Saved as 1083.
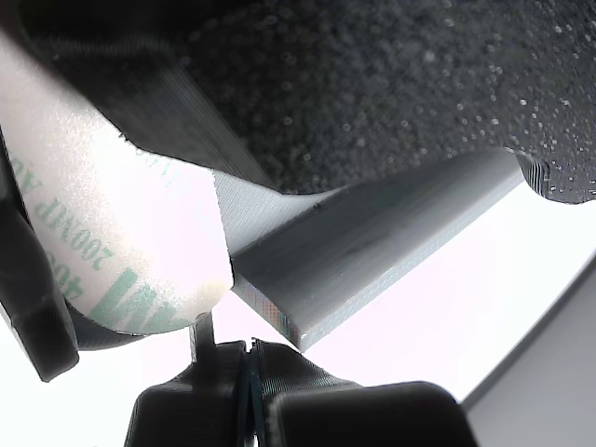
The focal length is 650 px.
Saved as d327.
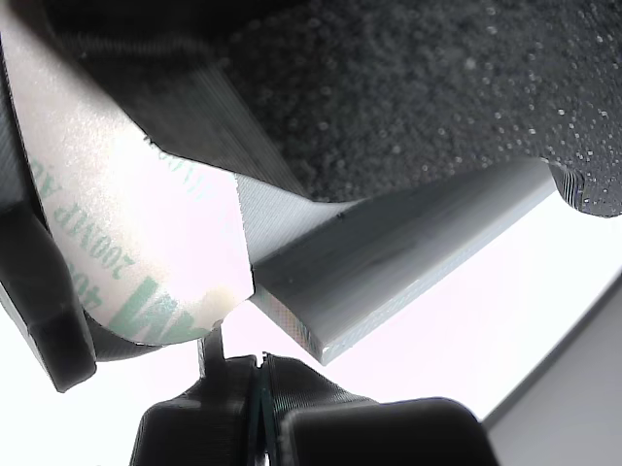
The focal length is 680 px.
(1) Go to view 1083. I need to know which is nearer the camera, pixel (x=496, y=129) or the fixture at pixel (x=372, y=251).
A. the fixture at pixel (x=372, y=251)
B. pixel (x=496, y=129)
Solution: B.
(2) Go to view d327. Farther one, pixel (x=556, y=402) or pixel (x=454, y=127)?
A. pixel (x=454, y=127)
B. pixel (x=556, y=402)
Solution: B.
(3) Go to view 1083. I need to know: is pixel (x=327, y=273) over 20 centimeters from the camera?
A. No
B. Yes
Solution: A.
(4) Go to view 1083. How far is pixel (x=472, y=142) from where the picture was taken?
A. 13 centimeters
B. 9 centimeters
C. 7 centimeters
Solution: C.
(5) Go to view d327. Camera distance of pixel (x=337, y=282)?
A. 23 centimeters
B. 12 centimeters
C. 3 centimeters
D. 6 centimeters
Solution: B.
